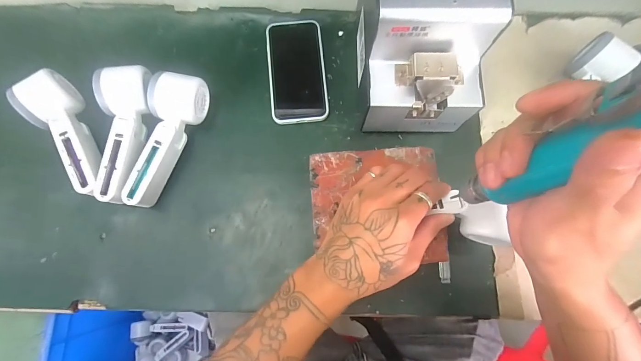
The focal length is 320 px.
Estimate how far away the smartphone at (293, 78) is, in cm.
42.8
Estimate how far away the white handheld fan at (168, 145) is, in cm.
38.1
